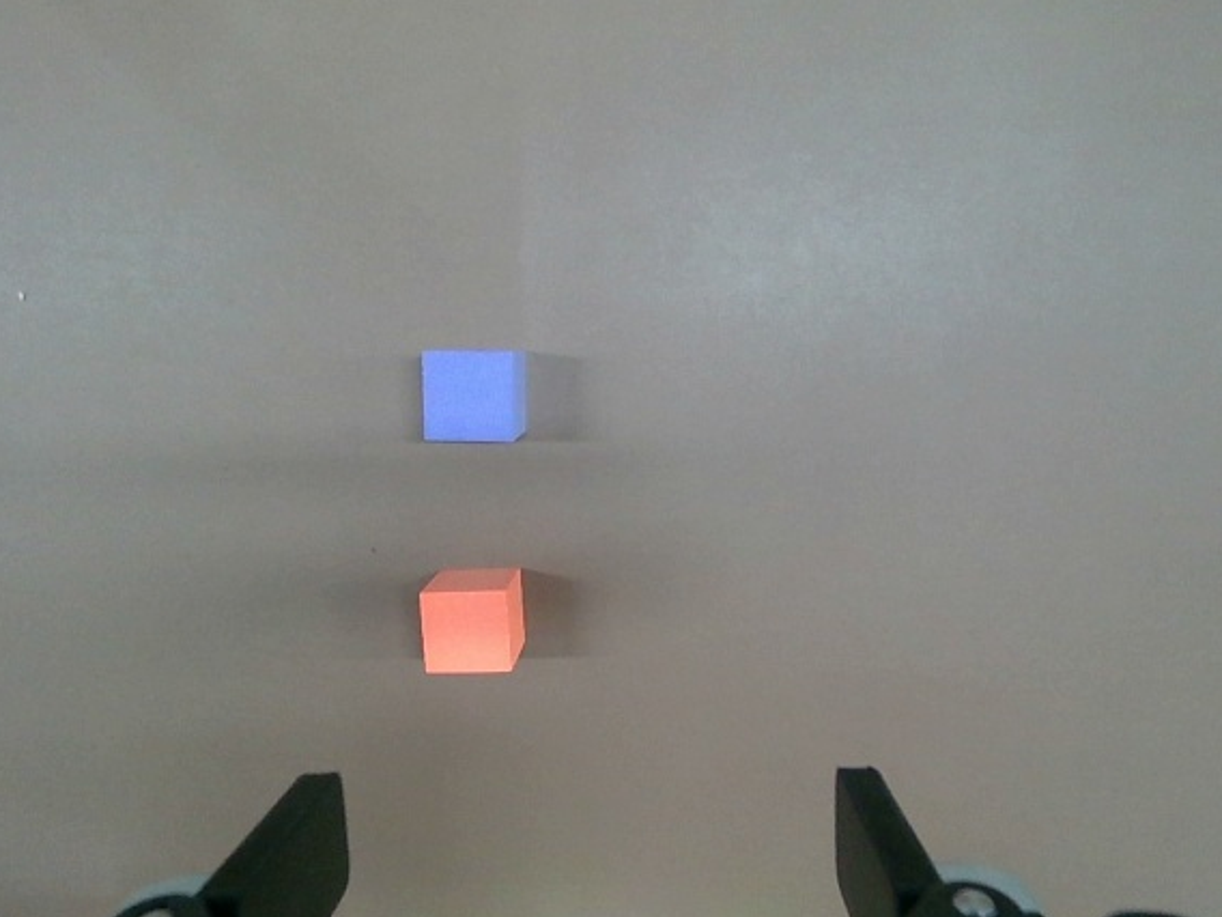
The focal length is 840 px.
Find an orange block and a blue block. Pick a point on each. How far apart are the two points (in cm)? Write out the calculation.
Orange block: at (472, 605), depth: about 58.3 cm
Blue block: at (472, 386), depth: about 54.9 cm
Gap across the image: about 15.0 cm
Depth gap = 58.3 - 54.9 = 3.4 cm
Total distance = sqrt(gap across the image^2 + depth gap^2) = sqrt(15.0^2 + 3.4^2) = 15.4 cm
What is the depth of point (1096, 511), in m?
0.621
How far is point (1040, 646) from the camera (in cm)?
64.1
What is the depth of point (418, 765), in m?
0.669
